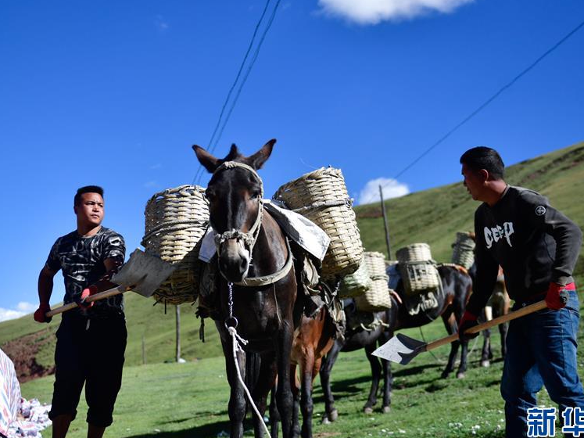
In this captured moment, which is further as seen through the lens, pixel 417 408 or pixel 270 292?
pixel 417 408

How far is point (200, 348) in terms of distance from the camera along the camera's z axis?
5477 cm

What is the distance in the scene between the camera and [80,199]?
6303mm

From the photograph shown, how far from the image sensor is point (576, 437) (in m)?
4.25

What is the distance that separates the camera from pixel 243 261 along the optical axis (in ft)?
15.4

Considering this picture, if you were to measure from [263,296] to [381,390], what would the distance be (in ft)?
33.6

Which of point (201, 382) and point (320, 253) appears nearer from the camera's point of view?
point (320, 253)

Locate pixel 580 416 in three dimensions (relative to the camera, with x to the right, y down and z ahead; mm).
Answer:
(2103, 1440, 4255)

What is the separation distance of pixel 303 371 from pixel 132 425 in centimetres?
654

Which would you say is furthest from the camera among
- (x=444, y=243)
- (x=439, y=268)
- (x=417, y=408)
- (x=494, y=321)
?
(x=444, y=243)

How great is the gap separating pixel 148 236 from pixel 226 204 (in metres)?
1.57

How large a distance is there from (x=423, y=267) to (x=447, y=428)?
6.46 m

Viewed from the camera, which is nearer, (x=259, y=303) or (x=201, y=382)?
(x=259, y=303)

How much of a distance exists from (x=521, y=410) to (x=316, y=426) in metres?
6.44

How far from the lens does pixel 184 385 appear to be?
2187 centimetres

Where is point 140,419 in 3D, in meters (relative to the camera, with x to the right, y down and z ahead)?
(-3.66, 4.84, 14.20)

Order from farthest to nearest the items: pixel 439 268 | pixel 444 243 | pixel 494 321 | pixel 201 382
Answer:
pixel 444 243, pixel 201 382, pixel 439 268, pixel 494 321

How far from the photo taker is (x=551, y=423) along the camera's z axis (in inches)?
209

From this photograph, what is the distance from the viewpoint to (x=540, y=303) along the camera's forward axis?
4469 mm

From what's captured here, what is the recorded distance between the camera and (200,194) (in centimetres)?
636

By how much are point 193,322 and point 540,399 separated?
69.2 m

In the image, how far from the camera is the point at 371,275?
11749 millimetres

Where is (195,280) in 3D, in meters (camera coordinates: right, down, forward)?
(-1.01, 0.64, 6.08)
